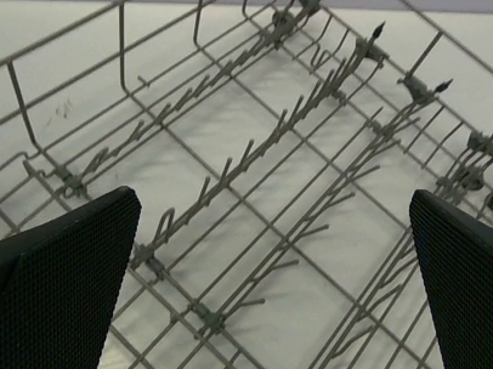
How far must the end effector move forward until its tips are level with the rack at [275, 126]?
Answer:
11.8 in
